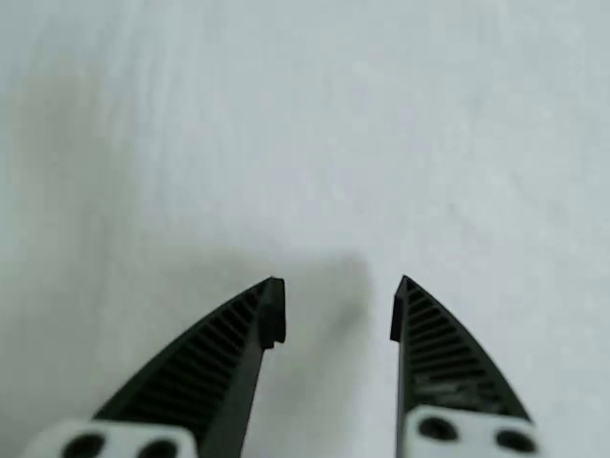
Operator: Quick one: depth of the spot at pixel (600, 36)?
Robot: 13.9 centimeters
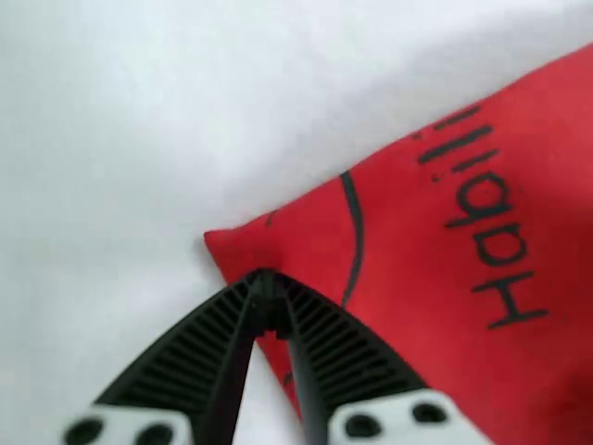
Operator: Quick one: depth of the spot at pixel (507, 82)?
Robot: 12.7 centimeters
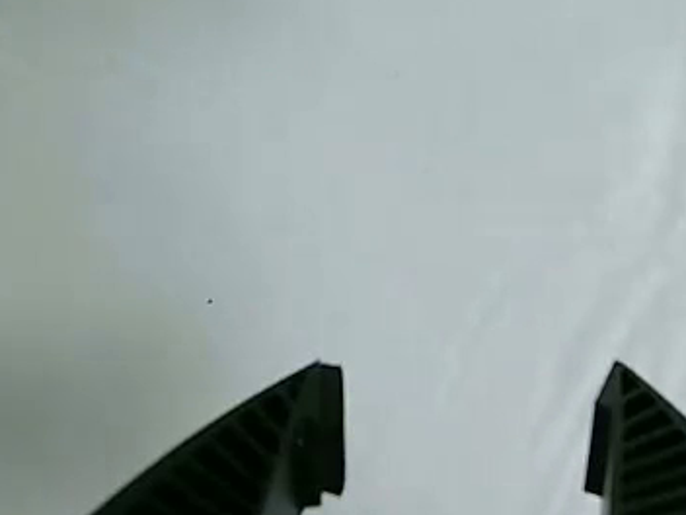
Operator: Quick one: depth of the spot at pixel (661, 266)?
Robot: 22.7 centimeters
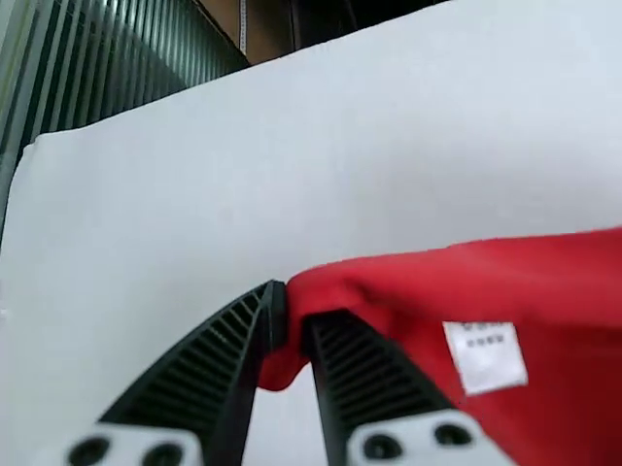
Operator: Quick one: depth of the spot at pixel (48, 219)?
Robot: 52.5 centimeters
